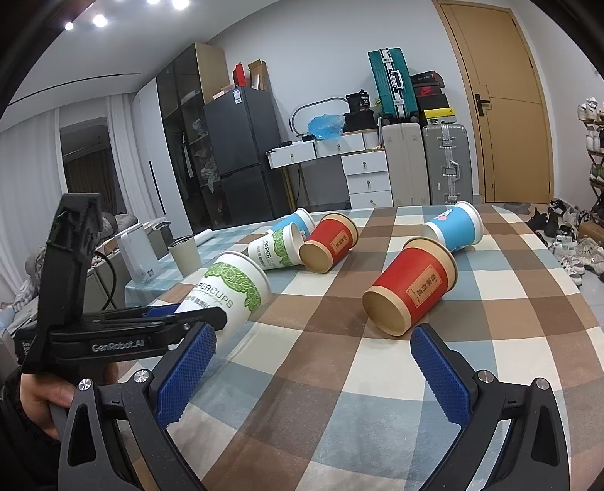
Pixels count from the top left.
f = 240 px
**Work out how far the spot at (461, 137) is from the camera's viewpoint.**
Approximately 145.8 centimetres.

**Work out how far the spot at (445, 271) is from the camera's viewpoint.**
Approximately 20.3 centimetres.

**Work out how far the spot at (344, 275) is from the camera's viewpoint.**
Approximately 34.8 centimetres.

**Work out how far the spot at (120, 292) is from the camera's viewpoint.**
Approximately 90.0 centimetres.

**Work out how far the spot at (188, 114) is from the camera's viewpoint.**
Approximately 233.5 centimetres.

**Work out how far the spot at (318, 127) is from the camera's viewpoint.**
Approximately 178.3 centimetres.

